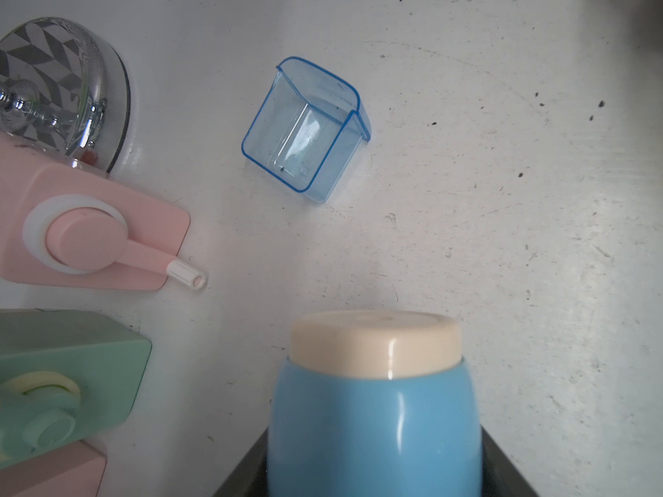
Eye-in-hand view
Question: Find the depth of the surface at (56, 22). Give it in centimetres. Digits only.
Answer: 24.2

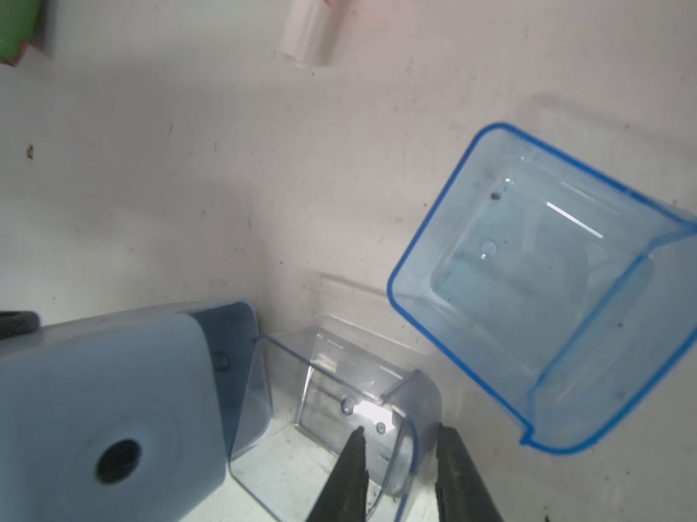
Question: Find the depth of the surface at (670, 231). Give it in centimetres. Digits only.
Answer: 7.0

